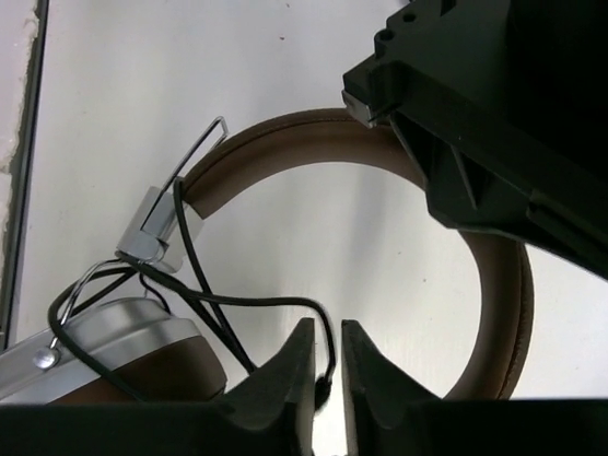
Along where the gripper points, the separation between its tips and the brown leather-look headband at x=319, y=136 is 2.1 in.
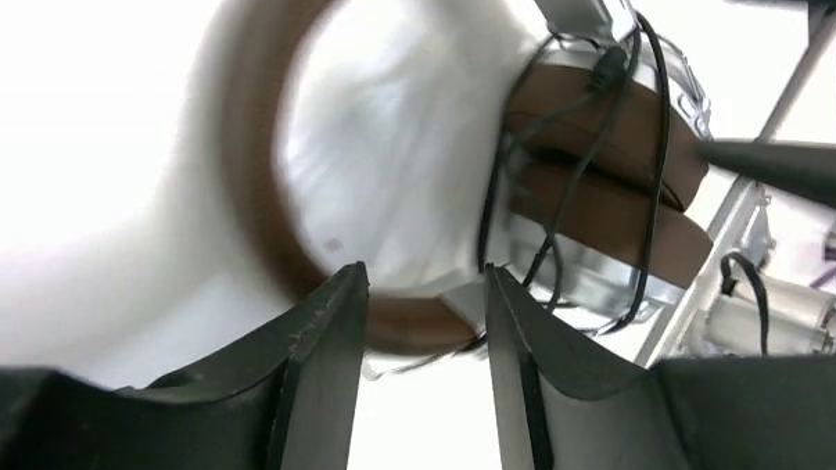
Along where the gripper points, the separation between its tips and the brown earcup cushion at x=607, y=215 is 1.5 in.
